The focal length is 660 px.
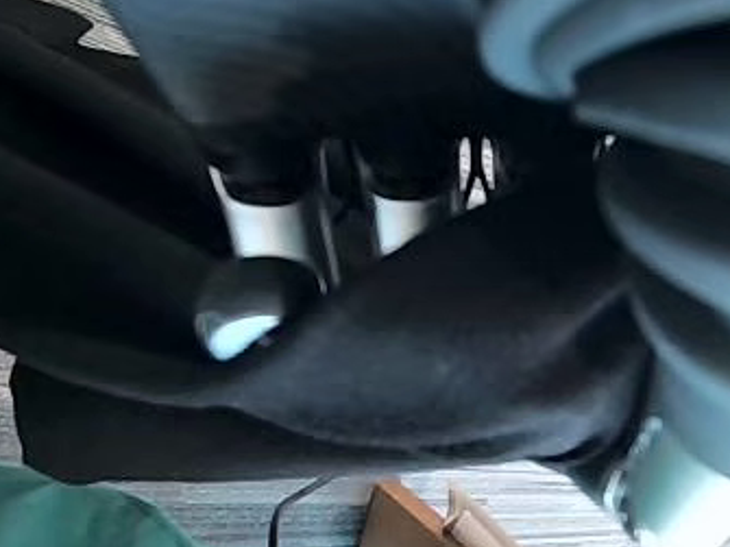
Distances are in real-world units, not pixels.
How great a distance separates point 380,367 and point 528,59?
51 millimetres

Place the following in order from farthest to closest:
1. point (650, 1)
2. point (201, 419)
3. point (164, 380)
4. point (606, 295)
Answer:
1. point (201, 419)
2. point (164, 380)
3. point (606, 295)
4. point (650, 1)

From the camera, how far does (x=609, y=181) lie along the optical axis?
7.5 cm

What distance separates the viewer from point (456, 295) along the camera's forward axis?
98 mm

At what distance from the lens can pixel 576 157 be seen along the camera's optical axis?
0.330 feet

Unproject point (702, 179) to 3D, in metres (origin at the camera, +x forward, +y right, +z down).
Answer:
(0.064, 0.034, -0.009)

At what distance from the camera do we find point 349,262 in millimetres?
142

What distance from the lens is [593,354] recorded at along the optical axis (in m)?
0.094

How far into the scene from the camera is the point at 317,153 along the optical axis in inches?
4.58

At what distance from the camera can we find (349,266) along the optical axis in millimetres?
140

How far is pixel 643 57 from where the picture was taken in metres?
0.061

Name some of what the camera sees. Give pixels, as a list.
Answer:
- black cloth [25,177]

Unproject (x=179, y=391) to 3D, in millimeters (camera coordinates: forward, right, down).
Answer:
(126, -34, 22)

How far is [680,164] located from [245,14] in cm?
5.2

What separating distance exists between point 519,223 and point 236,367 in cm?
5.3

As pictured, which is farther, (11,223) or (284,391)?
(11,223)

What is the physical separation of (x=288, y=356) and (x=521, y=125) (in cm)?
5.0
